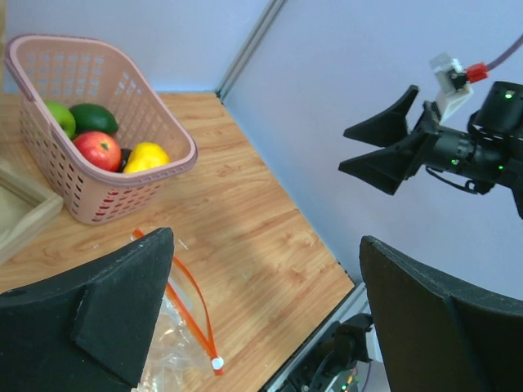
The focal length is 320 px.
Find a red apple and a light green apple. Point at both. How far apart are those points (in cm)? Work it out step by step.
Red apple: pixel (96, 146), depth: about 50.3 cm
Light green apple: pixel (62, 114), depth: about 55.1 cm
Gap in the image plane: about 10.8 cm
Depth gap = 55.1 - 50.3 = 4.8 cm
Distance = sqrt(gap in the image plane^2 + depth gap^2) = sqrt(10.8^2 + 4.8^2) = 11.8 cm
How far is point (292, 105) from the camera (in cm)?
91.4
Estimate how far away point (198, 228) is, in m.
0.675
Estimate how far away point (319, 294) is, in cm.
76.6
